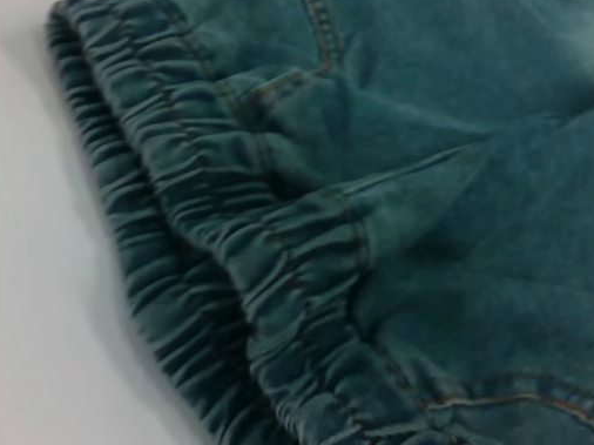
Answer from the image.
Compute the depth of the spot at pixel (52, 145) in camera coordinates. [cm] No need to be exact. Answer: about 23 centimeters
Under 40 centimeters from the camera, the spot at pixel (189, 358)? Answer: yes
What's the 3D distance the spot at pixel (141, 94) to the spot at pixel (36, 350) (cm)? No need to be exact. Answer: about 9 centimeters
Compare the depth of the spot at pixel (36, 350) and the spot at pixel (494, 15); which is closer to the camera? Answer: the spot at pixel (36, 350)
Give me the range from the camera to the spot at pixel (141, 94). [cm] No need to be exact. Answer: about 23 centimeters
